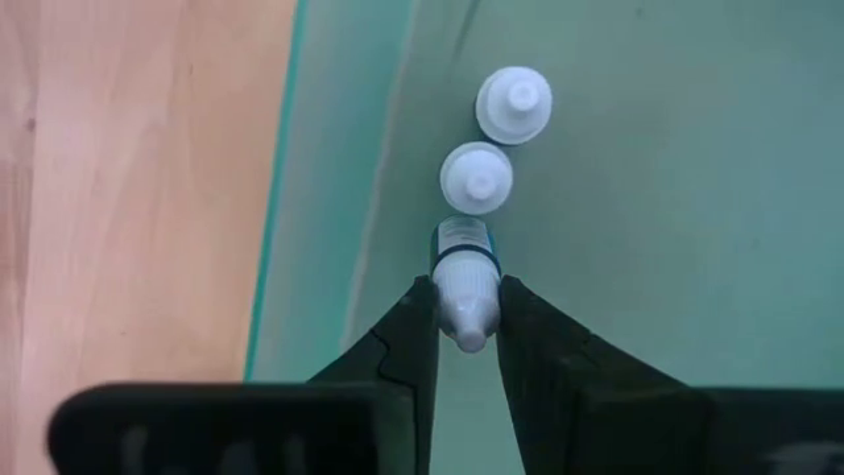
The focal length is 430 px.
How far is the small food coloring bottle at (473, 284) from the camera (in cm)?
10.1
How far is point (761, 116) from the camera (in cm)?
12.5
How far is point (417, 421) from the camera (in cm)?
7.2
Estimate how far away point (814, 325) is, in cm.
13.5
